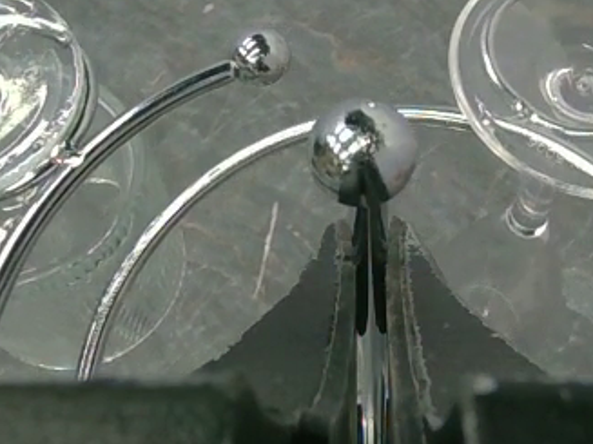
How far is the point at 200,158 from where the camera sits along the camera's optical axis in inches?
21.54

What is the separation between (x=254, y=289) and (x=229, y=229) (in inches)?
1.88

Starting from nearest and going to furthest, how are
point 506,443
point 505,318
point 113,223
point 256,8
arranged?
point 506,443 < point 505,318 < point 113,223 < point 256,8

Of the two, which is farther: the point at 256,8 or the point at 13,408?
the point at 256,8

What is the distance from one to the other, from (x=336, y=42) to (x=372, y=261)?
497 mm

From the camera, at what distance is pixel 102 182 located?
0.528 meters

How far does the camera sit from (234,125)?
0.560 metres

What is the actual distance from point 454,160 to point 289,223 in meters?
0.120

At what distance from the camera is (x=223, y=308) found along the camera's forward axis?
0.484 m

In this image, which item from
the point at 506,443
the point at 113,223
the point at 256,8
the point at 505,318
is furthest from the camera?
the point at 256,8

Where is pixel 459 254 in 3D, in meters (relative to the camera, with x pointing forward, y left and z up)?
(0.489, -0.103, -0.020)

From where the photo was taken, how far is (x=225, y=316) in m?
0.481

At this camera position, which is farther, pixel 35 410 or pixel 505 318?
pixel 505 318

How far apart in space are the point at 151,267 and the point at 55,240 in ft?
0.203

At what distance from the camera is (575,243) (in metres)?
0.484

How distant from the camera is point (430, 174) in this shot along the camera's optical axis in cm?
52.1

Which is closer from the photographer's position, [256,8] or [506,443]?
[506,443]

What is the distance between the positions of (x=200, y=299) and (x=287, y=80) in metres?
0.183

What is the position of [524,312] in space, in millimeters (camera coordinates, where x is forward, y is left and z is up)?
(464, -138, -54)

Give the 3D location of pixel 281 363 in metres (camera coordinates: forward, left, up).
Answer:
(0.083, 0.001, -0.014)

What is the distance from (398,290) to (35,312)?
0.414 metres

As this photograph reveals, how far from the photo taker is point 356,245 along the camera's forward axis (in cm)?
12.8

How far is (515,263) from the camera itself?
0.481m
